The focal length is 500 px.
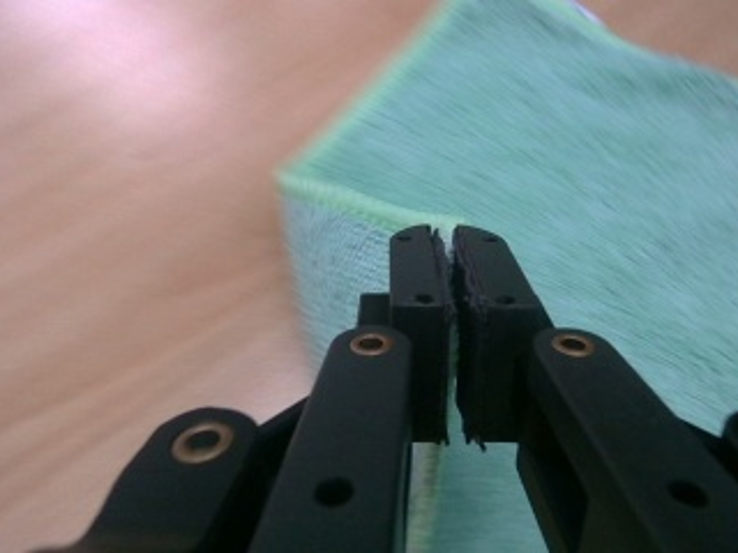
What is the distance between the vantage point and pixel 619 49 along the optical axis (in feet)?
0.683

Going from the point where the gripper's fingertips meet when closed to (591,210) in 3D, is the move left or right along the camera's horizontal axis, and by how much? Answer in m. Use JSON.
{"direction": "right", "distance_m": 0.064}

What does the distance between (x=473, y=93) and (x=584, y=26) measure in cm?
7.0

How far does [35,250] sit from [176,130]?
0.203ft

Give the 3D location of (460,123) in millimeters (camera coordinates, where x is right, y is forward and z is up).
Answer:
(35, 189, 59)

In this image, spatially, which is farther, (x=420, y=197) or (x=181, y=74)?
(x=181, y=74)

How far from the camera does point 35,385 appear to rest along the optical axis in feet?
0.478

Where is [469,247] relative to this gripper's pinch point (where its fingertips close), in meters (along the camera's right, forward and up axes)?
(0.007, -0.004, 0.001)

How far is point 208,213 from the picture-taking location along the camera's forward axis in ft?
0.564

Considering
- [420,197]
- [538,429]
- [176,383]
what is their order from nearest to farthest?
[538,429] < [176,383] < [420,197]

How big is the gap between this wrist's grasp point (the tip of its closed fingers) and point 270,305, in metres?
0.066

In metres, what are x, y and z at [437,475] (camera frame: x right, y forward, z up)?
(0.017, 0.121, -0.049)

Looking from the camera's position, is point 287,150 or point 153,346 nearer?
point 153,346

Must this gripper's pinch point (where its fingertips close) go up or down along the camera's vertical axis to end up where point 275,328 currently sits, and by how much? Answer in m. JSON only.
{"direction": "down", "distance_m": 0.020}

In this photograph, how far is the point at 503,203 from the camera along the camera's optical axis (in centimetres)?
17.0

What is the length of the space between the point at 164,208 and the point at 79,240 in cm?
2.8

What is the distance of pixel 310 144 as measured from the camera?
18.5 centimetres

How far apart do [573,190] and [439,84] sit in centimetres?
7.0

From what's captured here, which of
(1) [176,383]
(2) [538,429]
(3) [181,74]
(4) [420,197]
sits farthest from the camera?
(3) [181,74]

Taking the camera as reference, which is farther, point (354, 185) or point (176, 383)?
point (354, 185)

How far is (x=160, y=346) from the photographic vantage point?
0.491ft

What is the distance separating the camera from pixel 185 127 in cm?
19.1

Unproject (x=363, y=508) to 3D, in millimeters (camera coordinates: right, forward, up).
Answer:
(0, 48, -22)

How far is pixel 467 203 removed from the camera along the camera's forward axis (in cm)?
17.1

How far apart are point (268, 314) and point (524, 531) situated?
0.092m

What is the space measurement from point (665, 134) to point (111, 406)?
0.688 ft

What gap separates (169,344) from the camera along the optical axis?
150 millimetres
